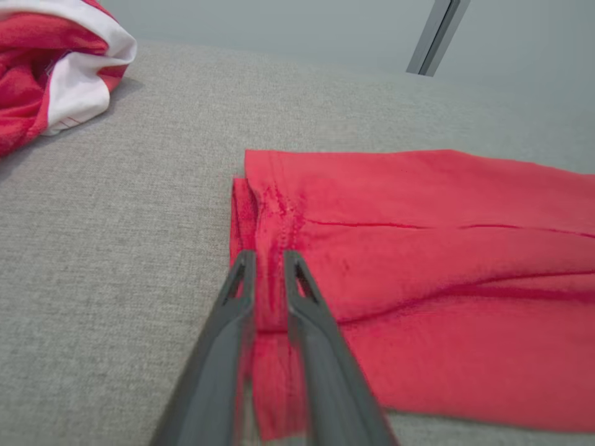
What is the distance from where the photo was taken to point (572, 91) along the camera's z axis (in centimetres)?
71.0

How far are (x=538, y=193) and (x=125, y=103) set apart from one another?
28.5 centimetres

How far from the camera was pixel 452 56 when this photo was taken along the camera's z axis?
655 millimetres

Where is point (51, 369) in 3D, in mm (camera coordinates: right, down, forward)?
(-88, 52, 98)

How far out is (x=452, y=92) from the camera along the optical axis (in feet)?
1.075

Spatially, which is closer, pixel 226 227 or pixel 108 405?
pixel 108 405

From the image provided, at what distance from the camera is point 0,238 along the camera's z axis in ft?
0.407

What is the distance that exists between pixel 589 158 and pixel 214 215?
13.26 inches

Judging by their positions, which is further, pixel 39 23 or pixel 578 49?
pixel 578 49

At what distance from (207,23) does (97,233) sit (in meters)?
0.572

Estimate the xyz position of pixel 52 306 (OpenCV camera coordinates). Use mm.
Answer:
(-97, 33, 110)

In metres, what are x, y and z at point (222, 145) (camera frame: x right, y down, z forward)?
(-0.047, -0.049, 0.190)

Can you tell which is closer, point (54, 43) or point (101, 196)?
point (101, 196)

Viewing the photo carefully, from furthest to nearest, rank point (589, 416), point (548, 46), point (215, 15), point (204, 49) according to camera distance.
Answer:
point (548, 46) → point (215, 15) → point (204, 49) → point (589, 416)

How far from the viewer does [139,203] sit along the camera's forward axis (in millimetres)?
149

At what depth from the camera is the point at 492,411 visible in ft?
0.377

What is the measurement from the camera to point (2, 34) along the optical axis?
15.3 cm

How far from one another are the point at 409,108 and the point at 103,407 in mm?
293

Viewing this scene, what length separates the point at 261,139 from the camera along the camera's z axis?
0.201m

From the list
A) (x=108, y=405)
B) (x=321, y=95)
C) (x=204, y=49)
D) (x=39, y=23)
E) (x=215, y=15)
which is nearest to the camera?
(x=108, y=405)

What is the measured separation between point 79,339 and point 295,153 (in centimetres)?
14.4

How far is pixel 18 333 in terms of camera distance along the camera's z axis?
4.02 inches

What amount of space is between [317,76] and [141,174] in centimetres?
20.8
